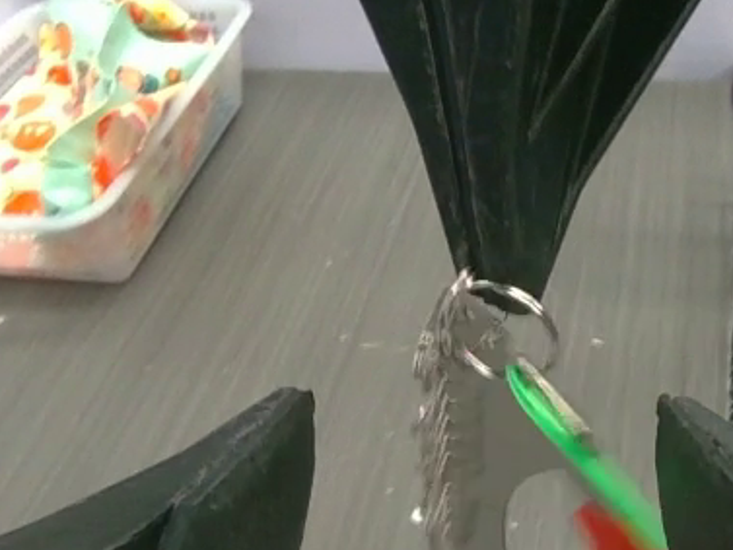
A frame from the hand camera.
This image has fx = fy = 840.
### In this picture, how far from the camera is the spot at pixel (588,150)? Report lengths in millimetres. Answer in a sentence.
The spot at pixel (588,150) has a depth from the camera of 163 millimetres.

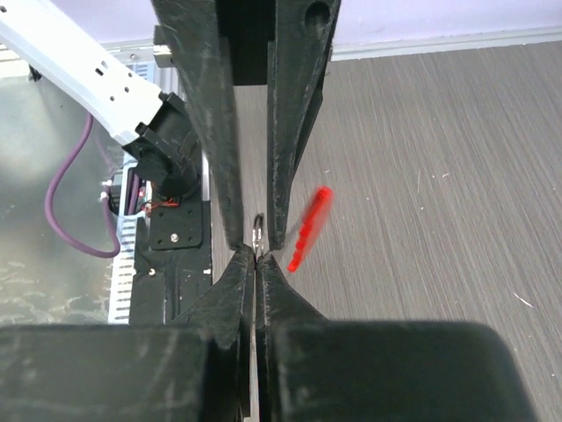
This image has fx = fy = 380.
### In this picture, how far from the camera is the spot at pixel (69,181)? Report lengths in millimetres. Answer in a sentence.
The spot at pixel (69,181) has a depth from the camera of 538 millimetres.

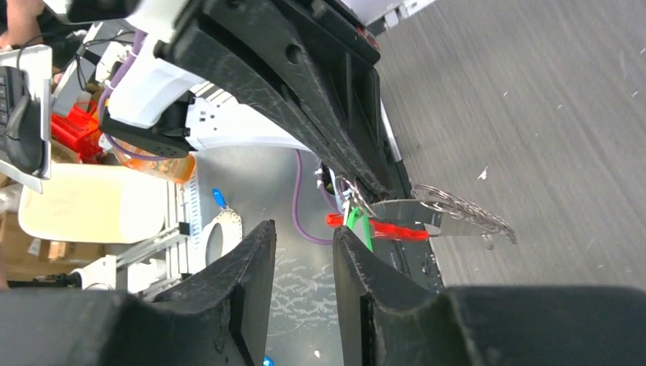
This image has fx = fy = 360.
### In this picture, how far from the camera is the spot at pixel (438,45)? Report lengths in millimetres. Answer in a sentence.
The spot at pixel (438,45) has a depth from the camera of 587 millimetres.

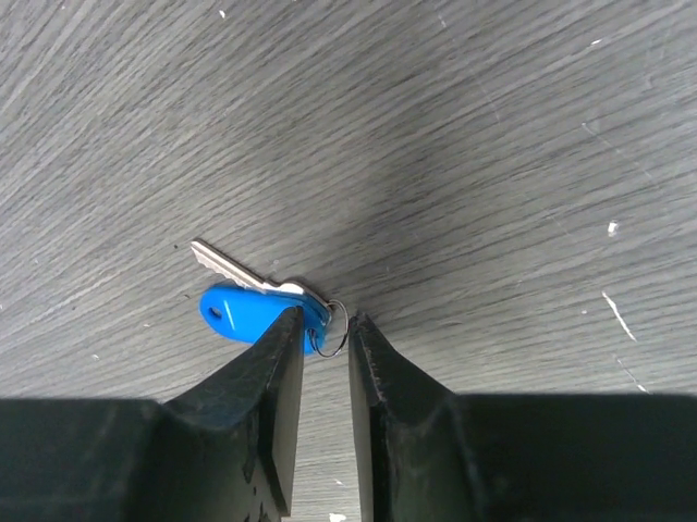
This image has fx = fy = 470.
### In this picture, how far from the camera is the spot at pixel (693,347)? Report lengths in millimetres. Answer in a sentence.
The spot at pixel (693,347) has a depth from the camera of 118 millimetres.

